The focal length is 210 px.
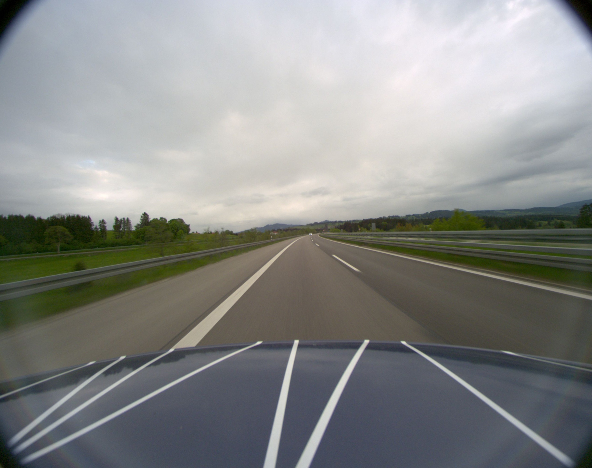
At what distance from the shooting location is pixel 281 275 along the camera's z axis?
27.8 feet

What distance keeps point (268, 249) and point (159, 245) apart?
618 inches

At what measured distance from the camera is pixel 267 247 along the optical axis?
90.7 feet

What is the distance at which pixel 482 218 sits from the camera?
4160 centimetres

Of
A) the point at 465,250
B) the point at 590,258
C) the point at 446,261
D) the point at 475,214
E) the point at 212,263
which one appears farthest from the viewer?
the point at 475,214

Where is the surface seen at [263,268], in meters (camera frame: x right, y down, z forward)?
(-1.61, 1.56, 10.03)

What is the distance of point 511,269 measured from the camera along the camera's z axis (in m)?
6.63

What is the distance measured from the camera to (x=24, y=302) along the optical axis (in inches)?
160

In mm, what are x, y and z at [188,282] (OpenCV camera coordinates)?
(-4056, 1719, 7791)

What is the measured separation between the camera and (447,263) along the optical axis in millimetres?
9218

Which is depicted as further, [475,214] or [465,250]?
[475,214]

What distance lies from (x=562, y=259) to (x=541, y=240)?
3067mm

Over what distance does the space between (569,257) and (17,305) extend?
41.6 feet

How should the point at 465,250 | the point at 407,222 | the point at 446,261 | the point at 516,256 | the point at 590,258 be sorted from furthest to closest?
the point at 407,222
the point at 446,261
the point at 465,250
the point at 516,256
the point at 590,258

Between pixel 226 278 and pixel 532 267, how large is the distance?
33.1 ft

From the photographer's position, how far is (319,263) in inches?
425

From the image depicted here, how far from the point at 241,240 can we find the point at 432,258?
36451mm

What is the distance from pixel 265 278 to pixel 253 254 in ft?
32.4

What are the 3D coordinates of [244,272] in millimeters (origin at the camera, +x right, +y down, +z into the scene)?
(-2364, 1600, 9285)

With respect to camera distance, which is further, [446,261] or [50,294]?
[446,261]

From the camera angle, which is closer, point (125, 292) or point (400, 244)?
point (125, 292)

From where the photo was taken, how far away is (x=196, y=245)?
2730 cm

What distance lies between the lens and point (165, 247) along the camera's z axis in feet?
89.5
